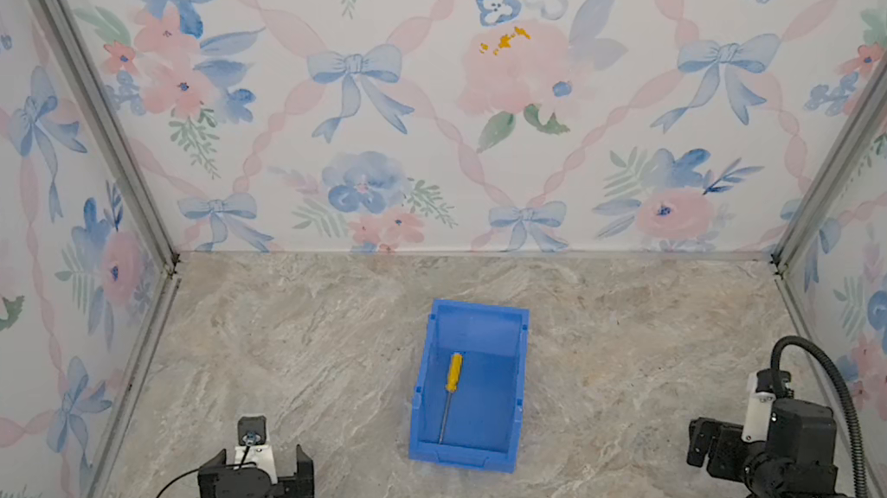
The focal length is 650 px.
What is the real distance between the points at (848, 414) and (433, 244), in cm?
78.8
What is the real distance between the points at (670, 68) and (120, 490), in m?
1.024
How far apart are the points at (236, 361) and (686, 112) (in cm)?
83.7
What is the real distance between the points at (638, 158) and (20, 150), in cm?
91.9
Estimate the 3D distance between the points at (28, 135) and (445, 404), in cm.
68.6
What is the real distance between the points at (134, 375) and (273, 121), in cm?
49.4
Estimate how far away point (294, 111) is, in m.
1.026
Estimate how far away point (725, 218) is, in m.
1.200
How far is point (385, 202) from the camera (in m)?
1.171
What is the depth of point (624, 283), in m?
1.188
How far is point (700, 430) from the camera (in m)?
0.815
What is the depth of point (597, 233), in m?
1.226
